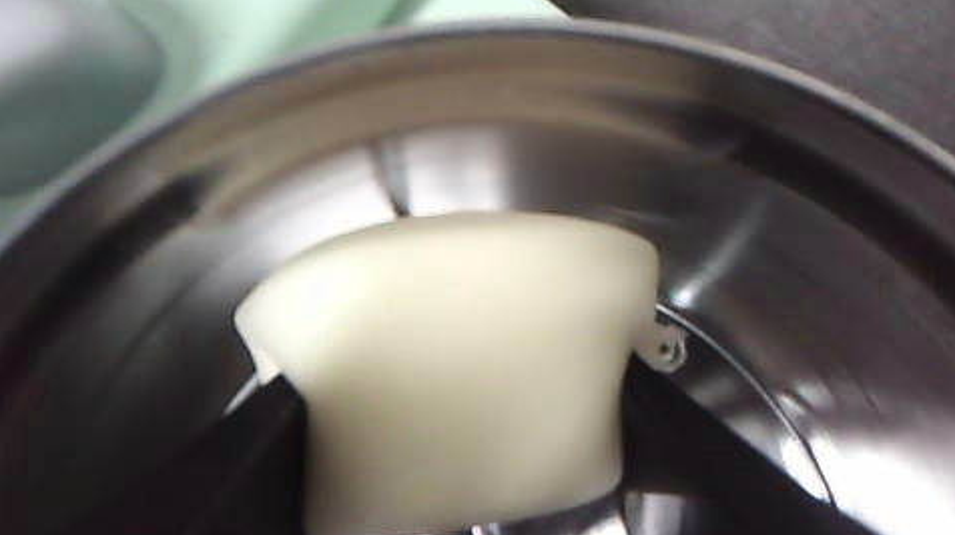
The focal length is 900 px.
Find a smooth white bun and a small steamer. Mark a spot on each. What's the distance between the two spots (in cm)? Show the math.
Smooth white bun: at (456, 373), depth ~ 9.8 cm
Small steamer: at (847, 289), depth ~ 10.8 cm
Gap in the image plane ~ 4.7 cm
Depth gap = 10.8 - 9.8 = 1.0 cm
Total distance = sqrt(gap in the image plane**2 + depth gap**2) = sqrt(4.7**2 + 1.0**2) = 4.8 cm
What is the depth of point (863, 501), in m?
0.121
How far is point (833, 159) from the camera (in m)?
0.098
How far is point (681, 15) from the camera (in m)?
0.250
